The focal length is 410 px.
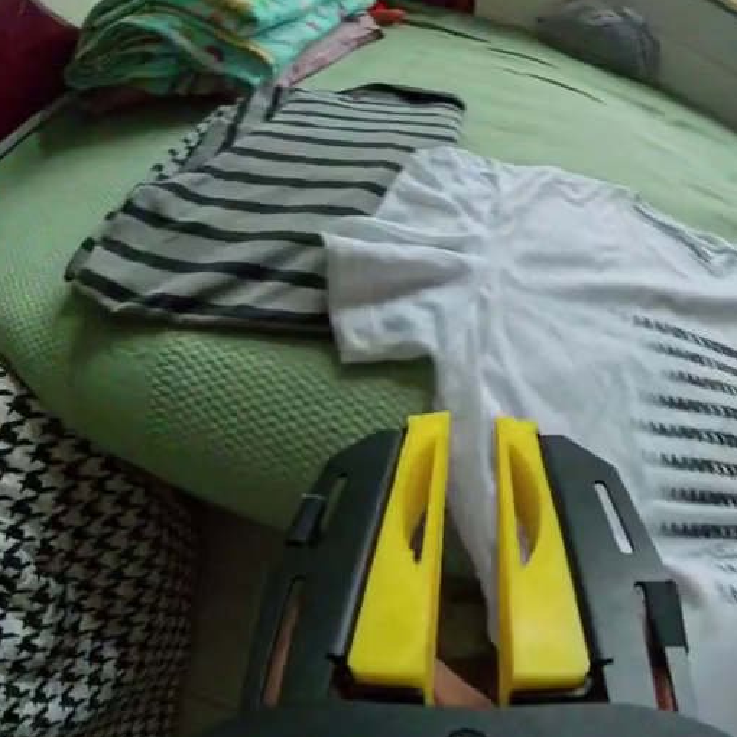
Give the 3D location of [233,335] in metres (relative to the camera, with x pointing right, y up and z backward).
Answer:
(-0.104, 0.027, -0.315)

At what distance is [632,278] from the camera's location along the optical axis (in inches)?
13.80

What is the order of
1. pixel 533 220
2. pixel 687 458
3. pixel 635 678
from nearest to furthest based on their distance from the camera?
pixel 635 678 < pixel 687 458 < pixel 533 220

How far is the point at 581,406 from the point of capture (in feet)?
0.927

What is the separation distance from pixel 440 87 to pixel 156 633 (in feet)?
3.153

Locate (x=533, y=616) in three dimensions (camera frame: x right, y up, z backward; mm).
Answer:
(28, -44, -59)

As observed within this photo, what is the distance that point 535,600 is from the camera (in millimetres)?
62

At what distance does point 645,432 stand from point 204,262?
1.270ft

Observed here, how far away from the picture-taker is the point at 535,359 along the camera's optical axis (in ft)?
0.955

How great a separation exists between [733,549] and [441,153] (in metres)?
0.476

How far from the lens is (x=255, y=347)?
0.310 meters

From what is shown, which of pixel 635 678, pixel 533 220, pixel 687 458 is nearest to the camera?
pixel 635 678

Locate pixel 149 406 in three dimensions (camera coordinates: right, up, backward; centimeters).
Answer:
(-17.1, -2.3, -30.0)

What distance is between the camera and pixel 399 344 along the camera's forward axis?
0.300 meters

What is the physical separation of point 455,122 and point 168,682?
91.2 cm

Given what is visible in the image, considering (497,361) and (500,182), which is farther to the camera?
(500,182)

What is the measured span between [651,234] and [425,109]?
1.098 ft

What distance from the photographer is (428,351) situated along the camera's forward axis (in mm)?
302

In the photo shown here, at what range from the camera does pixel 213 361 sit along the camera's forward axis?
30.4 cm

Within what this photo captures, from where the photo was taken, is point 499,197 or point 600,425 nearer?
point 600,425

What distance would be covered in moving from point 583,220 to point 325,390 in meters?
0.329

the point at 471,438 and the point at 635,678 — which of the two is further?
the point at 471,438

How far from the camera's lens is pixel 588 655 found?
0.165 ft
